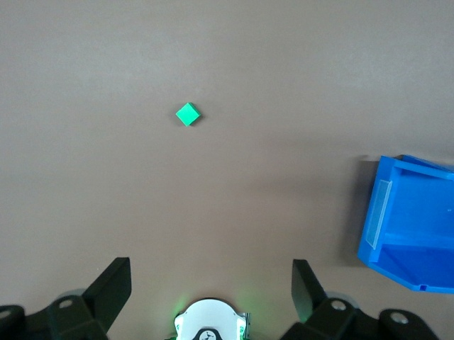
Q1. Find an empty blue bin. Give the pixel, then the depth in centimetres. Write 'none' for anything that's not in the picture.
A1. (397,234), 65.0 centimeters

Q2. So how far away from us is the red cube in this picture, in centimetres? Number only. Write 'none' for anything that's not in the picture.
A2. none

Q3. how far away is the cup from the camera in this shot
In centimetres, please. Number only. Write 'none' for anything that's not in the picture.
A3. none

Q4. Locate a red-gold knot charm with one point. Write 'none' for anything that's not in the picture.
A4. none

